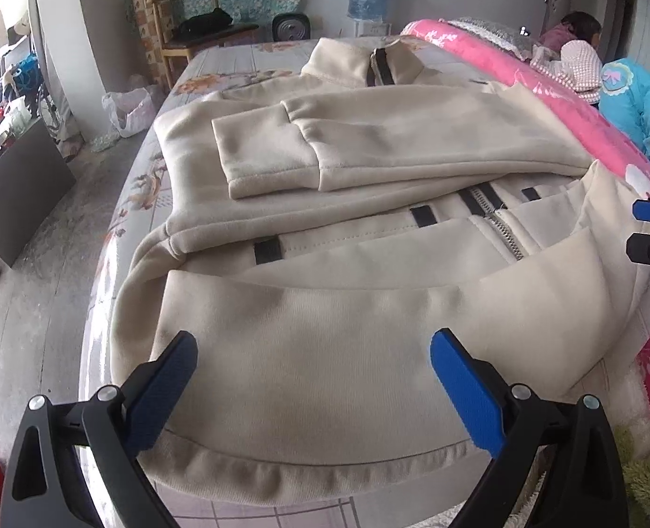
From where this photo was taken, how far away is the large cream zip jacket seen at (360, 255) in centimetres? 16.6 cm
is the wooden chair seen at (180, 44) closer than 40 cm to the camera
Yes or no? No
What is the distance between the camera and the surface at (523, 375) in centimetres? 11.1 cm
